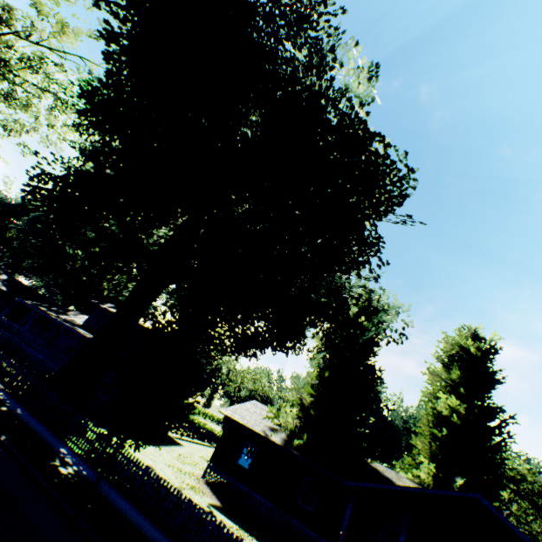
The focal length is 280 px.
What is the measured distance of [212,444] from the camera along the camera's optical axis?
134 feet

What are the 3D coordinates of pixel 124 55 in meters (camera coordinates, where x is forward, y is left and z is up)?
(14.41, 7.53, 11.07)

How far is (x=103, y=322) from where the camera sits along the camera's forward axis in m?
33.2

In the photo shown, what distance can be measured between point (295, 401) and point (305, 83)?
23.8m

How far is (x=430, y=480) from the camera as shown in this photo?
24.7m

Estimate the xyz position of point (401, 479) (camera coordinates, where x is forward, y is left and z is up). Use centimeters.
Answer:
(2099, -982, -1575)

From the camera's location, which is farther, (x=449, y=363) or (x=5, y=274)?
(x=5, y=274)

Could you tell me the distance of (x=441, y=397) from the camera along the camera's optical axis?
1214 inches

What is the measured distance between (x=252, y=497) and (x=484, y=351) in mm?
29324

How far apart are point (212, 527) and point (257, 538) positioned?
6.90m

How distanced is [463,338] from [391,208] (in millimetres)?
24465

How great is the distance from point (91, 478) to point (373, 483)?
1290 cm

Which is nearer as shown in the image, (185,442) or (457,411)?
(457,411)

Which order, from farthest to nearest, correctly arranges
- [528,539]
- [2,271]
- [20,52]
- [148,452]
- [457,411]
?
[2,271], [457,411], [20,52], [148,452], [528,539]

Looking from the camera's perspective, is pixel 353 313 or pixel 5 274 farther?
pixel 5 274

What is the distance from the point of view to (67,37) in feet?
64.0

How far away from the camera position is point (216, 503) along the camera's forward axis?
55.4ft

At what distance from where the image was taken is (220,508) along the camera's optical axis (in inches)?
646

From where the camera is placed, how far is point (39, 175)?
66.2 feet

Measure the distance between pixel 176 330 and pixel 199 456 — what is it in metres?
23.2

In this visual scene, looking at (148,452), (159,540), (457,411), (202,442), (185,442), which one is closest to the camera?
(159,540)

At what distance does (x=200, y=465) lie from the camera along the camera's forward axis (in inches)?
948

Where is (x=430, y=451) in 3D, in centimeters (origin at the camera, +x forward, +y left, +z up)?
(2759, -1584, -1792)
